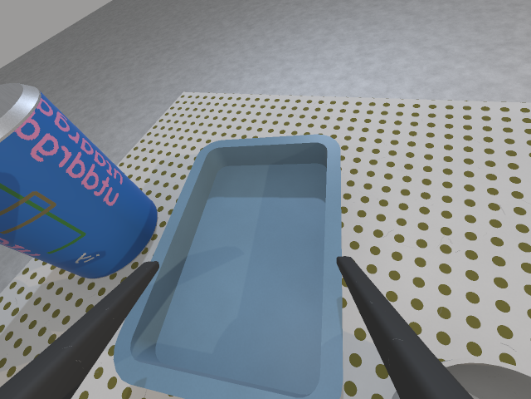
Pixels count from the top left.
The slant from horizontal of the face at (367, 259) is 0°.
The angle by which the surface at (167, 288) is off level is 90°.
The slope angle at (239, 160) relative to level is 90°.
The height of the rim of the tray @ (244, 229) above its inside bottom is 21 mm.
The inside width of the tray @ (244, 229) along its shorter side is 89 mm.
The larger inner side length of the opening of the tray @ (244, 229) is 139 mm.
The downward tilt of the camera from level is 52°.
